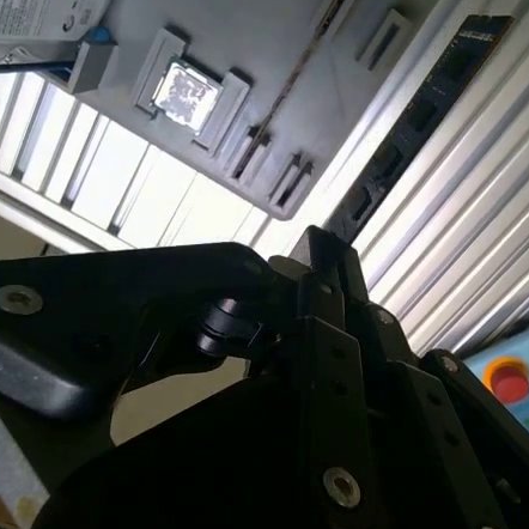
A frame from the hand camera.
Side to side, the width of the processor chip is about 1.4 inches.
